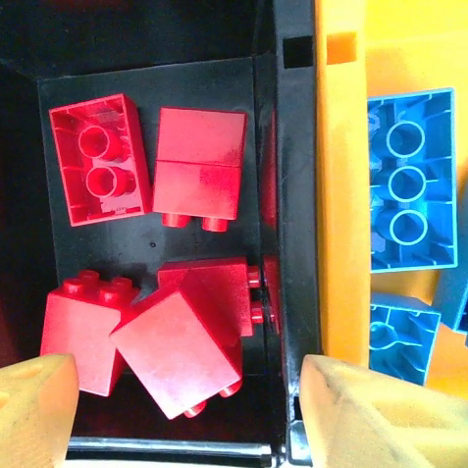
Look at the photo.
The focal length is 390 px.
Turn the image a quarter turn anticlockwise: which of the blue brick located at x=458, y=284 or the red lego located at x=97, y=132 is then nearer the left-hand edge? the red lego
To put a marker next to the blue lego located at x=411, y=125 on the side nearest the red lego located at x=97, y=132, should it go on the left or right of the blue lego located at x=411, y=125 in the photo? left
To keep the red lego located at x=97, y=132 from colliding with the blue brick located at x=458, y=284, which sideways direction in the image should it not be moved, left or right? right
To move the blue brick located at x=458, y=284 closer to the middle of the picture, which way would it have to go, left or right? left
